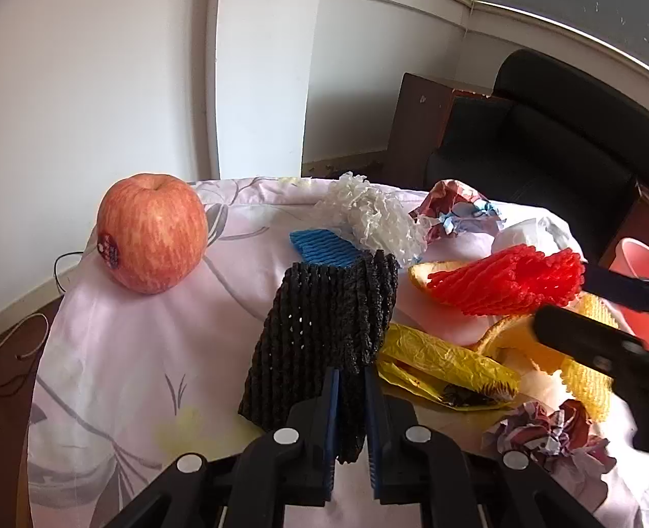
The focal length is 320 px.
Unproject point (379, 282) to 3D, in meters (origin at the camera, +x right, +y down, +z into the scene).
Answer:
(0.025, 0.009, 0.143)

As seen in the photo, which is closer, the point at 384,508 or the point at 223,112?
the point at 384,508

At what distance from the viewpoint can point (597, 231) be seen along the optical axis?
66.0 centimetres

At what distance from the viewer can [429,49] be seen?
46.59 inches

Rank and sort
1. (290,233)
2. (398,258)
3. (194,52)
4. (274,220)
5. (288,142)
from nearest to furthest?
(398,258), (290,233), (274,220), (194,52), (288,142)

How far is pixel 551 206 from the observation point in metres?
0.69

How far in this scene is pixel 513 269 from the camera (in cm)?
12.0

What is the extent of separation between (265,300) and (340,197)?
9.1cm

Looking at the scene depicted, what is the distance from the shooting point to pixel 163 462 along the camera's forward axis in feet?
0.39

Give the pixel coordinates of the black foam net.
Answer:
[319, 328]

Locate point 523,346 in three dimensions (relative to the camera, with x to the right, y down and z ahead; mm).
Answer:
(139, 55, 183)

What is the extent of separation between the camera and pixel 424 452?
6.4cm

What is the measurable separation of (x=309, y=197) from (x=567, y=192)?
1.01 m

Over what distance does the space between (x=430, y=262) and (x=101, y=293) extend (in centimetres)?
24.5

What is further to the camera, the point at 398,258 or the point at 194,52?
the point at 194,52

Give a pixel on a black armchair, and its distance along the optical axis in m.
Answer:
(559, 155), 0.845 m

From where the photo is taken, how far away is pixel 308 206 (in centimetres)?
27.7

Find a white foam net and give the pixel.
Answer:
(376, 216)

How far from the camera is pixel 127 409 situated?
0.14 m

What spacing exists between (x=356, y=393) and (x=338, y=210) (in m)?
0.14

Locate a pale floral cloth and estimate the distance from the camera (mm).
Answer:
[151, 374], 154 mm

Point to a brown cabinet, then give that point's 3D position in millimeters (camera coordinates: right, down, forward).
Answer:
(422, 129), at (276, -402, 838)

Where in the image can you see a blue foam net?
(325, 249)
